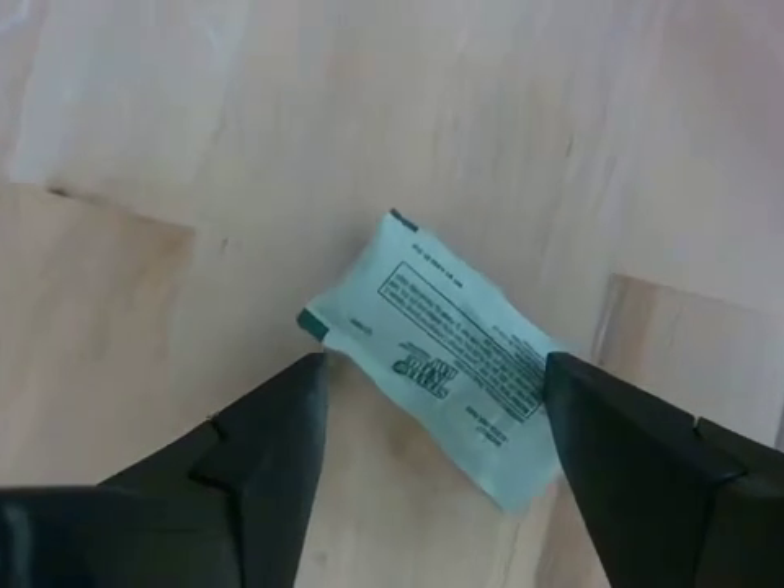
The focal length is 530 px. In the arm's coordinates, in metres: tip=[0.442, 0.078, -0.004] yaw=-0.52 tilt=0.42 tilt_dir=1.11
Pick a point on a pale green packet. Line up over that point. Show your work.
Pale green packet: at (414, 316)
Where the gripper would land: (449, 381)
Error right in the picture: about -0.007 m
Error up in the picture: about 0.013 m
Picture right, in the arm's axes = (cos(yaw), sin(yaw)) = (cos(-0.52), sin(-0.52)) = (0.868, -0.497)
Picture up, in the arm's axes = (-sin(yaw), cos(yaw)) = (0.497, 0.868)
Move = error right * picture right + error up * picture up = -0.007 * (0.868, -0.497) + 0.013 * (0.497, 0.868) = (0.000, 0.015) m
Goal = tip + move = (0.442, 0.078) + (0.000, 0.015) = (0.442, 0.093) m
Length of the move = sqrt(0.000^2 + 0.015^2) = 0.015 m
Lined up before moving (within 0.02 m)? 0.015 < 0.02, so yes
